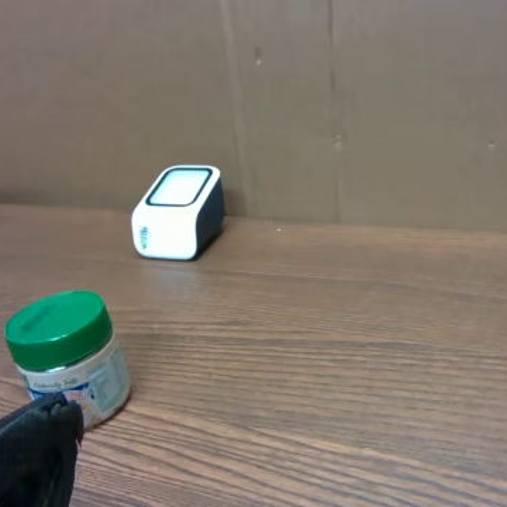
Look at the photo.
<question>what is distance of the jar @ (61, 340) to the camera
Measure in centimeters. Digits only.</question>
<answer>29.8</answer>
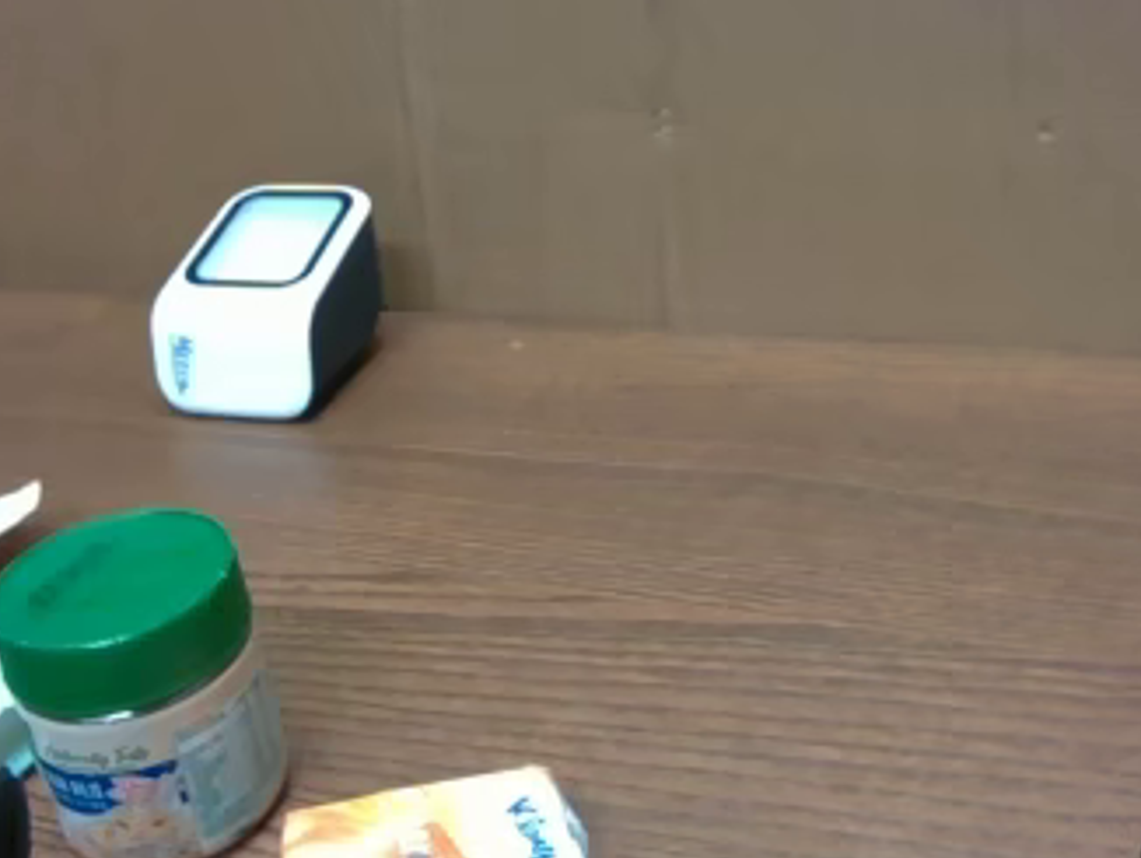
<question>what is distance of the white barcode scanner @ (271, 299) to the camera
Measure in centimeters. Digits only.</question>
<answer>55.8</answer>
